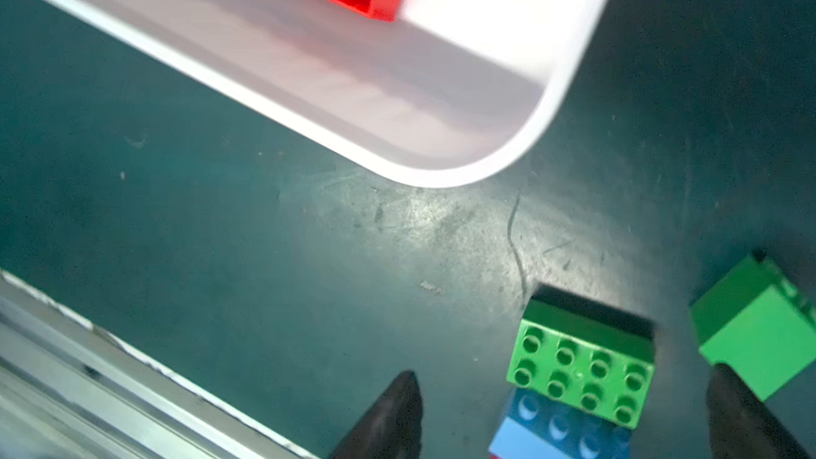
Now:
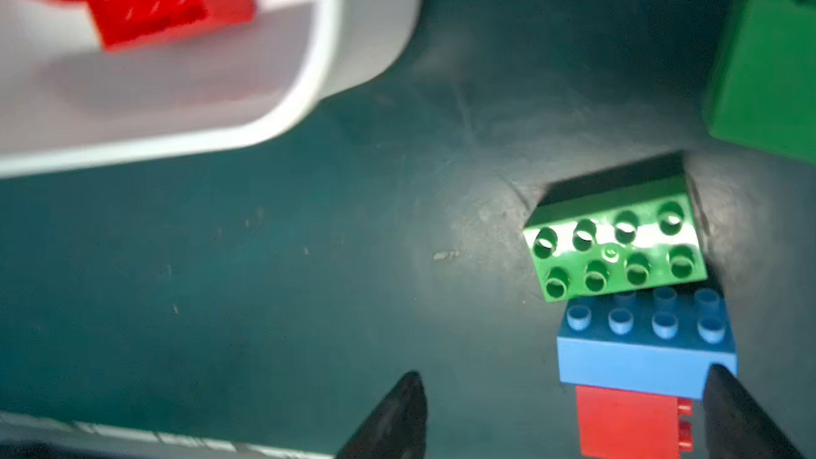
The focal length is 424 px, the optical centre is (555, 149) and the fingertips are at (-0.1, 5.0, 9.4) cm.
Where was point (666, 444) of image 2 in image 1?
out of view
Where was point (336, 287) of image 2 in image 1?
[311, 254]
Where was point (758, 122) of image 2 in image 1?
[734, 358]
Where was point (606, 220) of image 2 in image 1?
[588, 350]
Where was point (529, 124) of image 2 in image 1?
[562, 235]
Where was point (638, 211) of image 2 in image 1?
[614, 357]
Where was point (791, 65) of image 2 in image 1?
[770, 340]
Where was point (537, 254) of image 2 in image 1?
[523, 345]
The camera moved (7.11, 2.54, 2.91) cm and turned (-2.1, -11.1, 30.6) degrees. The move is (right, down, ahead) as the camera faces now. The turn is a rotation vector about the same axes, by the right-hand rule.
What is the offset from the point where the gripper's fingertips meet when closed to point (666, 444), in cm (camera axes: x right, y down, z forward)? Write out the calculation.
In image 1: out of view, so can't triangulate
Depth ≈ 16.1 cm
Right of the camera ≈ 4.2 cm
Down from the camera ≈ 10.5 cm
Offset = (right, down, depth) - fingertips = (4.2, 10.5, 16.1) - (-0.1, 5.0, 9.4) = (4.3, 5.5, 6.7) cm
Would closing now pinch that exact spot? no
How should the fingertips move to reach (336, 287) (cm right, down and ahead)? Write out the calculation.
In image 1: (311, 254)
Lens distortion: small
With the camera's turn undone = (311, 254) rotated by (2.1, 11.1, -30.6) degrees = (483, 311)
Shift in x = 483 - 336 = 147 px
Pixels from centre = 483 - 555 = -72 px
Depth = (focal length · move right - pixels from centre · move ahead) / shift = (424 · 7.11 - (-72) · 2.91) / 147 = (3014.64 - (-209.52)) / 147 = 3224.16 / 147 = 21.9 cm
Right of the camera ≈ -11.4 cm
Down from the camera ≈ 6.7 cm
Offset = (right, down, depth) - fingertips = (-11.4, 6.7, 21.9) - (-0.1, 5.0, 9.4) = (-11.3, 1.7, 12.5) cm
Would closing now pinch that exact spot? no
